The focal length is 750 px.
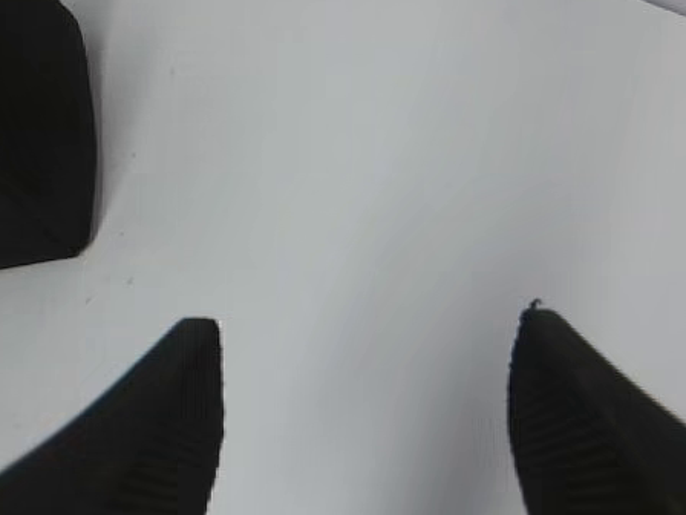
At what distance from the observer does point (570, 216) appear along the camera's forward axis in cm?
47.9

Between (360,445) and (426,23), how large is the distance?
27.7 centimetres

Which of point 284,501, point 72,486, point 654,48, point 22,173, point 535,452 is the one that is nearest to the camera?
point 72,486

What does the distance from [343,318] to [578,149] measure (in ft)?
0.622

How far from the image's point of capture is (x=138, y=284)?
0.468 meters

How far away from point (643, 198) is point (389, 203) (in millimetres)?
166

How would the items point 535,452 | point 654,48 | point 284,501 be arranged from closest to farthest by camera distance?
1. point 535,452
2. point 284,501
3. point 654,48

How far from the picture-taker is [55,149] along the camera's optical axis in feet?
1.402

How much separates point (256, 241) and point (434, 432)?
0.524 ft

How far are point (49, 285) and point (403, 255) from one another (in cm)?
21.6

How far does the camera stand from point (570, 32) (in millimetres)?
500

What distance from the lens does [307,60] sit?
0.494 m

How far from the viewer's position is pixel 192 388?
102 millimetres

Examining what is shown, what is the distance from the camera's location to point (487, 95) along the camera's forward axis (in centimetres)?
49.2

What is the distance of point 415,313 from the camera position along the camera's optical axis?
1.535 feet

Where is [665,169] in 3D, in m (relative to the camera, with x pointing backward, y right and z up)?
(-0.485, 0.212, 0.058)

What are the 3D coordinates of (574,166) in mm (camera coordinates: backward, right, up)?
(-485, 152, 60)

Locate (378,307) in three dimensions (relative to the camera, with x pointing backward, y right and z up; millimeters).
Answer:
(-468, 22, -31)

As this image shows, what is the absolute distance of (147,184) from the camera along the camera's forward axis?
0.479 m

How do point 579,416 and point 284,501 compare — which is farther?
point 284,501

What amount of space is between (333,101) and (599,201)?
0.186 m

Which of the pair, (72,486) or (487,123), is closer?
(72,486)

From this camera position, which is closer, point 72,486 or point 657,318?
point 72,486
